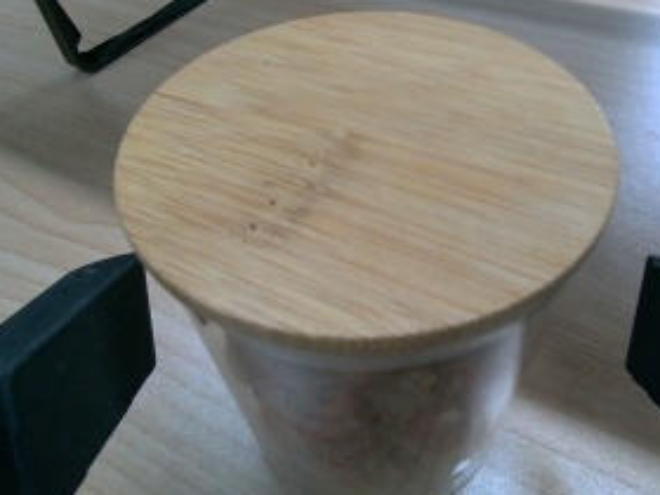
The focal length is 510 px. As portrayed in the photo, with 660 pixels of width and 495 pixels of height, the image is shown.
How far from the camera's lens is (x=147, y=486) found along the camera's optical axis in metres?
0.137

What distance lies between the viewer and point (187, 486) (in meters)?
0.136

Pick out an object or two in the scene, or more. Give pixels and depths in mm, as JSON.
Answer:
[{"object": "jar", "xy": [364, 253], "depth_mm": 74}, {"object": "wooden lid", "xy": [368, 173], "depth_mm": 84}]

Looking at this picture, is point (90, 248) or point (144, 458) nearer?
point (144, 458)

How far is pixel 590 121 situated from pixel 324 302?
5.8cm

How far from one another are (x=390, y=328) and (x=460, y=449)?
0.163 feet

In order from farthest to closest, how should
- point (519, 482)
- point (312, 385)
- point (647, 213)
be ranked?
point (647, 213) > point (519, 482) > point (312, 385)

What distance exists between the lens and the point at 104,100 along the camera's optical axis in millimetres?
260

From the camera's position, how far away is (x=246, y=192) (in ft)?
0.272

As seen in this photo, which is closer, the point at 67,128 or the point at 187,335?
the point at 187,335

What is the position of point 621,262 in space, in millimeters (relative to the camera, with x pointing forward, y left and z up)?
(170, -98, -5)

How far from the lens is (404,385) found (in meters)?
0.074

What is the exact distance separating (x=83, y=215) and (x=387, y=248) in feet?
0.562

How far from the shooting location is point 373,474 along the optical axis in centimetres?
10.2

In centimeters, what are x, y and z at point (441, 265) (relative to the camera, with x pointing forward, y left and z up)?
(7.2, -1.6, -0.2)

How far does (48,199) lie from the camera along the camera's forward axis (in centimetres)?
21.6

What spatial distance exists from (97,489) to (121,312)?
0.273ft

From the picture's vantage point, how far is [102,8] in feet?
1.064
